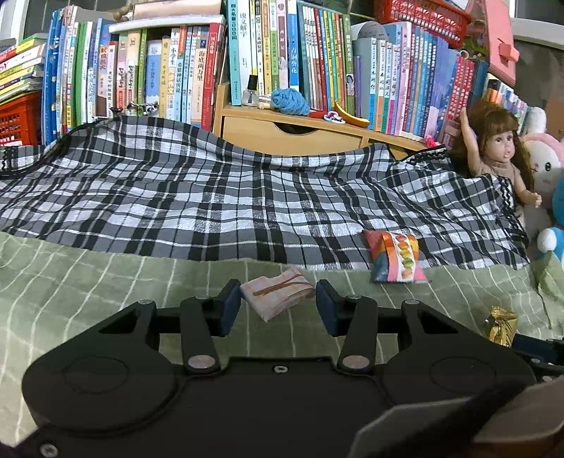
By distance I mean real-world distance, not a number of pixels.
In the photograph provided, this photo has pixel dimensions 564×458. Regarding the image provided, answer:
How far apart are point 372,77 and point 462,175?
9.43 inches

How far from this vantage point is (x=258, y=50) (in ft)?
1.285

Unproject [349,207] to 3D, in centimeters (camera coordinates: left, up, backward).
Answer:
(-9.1, 2.0, -34.0)

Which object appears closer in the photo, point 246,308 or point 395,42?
point 246,308

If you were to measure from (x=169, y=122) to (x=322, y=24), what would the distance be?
1.046 ft

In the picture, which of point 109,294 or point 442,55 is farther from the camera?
point 442,55

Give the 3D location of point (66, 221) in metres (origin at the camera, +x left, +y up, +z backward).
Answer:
(0.234, 0.001, -0.220)

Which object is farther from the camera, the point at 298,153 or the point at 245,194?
the point at 298,153

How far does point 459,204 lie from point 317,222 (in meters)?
0.291

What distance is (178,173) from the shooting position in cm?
35.5

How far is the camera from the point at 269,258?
0.233 m

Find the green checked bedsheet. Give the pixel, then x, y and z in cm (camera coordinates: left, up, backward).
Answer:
(105, 282), at (13.6, -4.6, -17.0)

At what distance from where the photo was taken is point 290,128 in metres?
0.419

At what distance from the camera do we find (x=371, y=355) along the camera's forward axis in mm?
61

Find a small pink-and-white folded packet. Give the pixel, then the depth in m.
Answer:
[278,294], 0.141 m

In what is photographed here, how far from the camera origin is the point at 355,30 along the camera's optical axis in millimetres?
382

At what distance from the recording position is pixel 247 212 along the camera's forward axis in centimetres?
29.4

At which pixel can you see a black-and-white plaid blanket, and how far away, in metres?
(211, 197), 0.313 metres

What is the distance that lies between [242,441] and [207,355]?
2.9 centimetres

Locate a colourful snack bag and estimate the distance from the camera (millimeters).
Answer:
(394, 257), 223 millimeters

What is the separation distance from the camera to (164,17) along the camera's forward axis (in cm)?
30.2
